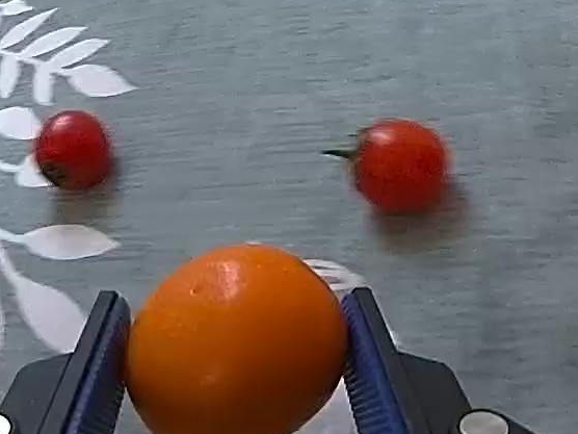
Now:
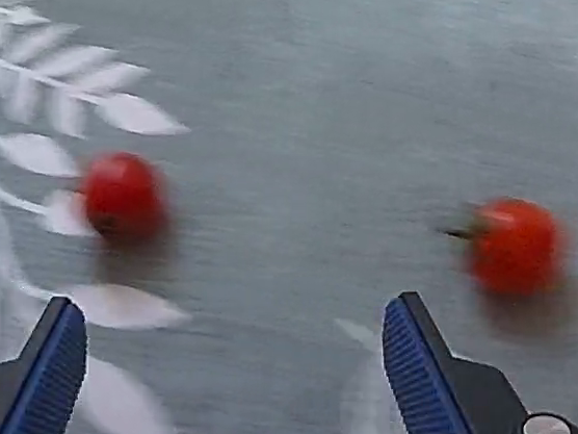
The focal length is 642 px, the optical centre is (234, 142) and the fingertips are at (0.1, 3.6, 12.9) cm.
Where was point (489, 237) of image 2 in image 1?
[366, 155]
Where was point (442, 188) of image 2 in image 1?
[351, 120]
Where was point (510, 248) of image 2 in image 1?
[388, 165]
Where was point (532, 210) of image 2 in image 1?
[413, 128]
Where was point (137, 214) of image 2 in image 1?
[85, 163]
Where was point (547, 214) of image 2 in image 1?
[428, 131]
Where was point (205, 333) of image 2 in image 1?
[133, 259]
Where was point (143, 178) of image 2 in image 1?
[91, 132]
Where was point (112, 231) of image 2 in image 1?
[62, 179]
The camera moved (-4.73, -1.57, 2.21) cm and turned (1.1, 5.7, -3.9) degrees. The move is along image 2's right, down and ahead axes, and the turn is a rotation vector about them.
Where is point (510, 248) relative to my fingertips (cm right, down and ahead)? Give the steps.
Same point in image 1: (388, 165)
Lens distortion: too large to triangulate
Estimated depth: about 15.1 cm
Right of the camera: about 7.0 cm
Down from the camera: about 2.7 cm
From the fingertips = (right, down, depth) - fingertips = (7.0, 2.7, 15.1) - (0.1, 3.6, 12.9) = (6.9, -0.9, 2.2) cm
Between the fingers? no
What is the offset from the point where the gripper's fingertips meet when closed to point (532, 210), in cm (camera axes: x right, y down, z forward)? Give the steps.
Same point in image 1: (413, 128)
Lens distortion: too large to triangulate
Estimated depth: about 15.4 cm
Right of the camera: about 7.8 cm
Down from the camera: about 1.8 cm
From the fingertips = (right, down, depth) - fingertips = (7.8, 1.8, 15.4) - (0.1, 3.6, 12.9) = (7.7, -1.8, 2.5) cm
Between the fingers? no
